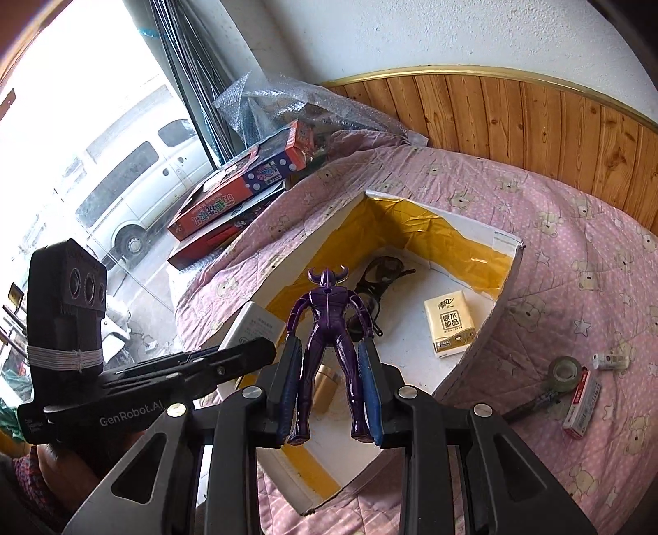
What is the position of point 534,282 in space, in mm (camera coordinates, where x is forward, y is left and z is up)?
(265, -284, -4)

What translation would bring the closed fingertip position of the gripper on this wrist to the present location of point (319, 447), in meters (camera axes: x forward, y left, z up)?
(0.123, 0.012, -0.162)

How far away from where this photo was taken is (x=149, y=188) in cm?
347.0

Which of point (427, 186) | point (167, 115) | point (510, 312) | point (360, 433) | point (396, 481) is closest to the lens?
point (360, 433)

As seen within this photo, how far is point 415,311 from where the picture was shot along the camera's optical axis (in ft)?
1.044

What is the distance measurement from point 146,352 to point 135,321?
731 mm

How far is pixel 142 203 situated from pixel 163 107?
1.740 meters

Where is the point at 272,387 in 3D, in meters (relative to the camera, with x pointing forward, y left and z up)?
(0.082, 0.020, -0.038)

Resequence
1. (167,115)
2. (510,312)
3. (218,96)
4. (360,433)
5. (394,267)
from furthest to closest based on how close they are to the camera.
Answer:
(167,115) → (218,96) → (394,267) → (510,312) → (360,433)

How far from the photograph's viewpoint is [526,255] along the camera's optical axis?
0.963 ft

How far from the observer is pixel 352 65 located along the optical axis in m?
0.528

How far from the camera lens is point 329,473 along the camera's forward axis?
0.227 metres

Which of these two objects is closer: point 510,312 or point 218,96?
point 510,312

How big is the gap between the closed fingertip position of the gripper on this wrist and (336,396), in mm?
190

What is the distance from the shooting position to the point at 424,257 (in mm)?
342

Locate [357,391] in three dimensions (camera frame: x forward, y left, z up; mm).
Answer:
(98, -12, -47)

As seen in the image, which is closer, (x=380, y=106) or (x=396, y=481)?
(x=396, y=481)

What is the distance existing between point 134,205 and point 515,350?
198.16 inches

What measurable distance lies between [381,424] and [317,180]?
0.576 meters

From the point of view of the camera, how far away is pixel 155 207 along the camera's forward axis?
368.2cm

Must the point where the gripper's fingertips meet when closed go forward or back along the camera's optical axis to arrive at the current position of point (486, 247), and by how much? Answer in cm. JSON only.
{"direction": "forward", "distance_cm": 10.5}

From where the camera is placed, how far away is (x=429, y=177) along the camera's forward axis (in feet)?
1.611

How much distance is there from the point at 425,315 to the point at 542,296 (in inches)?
6.80

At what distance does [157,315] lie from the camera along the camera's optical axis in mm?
2358

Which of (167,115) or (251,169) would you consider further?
(167,115)

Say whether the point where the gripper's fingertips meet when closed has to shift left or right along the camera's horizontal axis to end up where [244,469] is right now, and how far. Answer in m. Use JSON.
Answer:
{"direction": "left", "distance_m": 0.022}

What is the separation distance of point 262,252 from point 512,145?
616mm
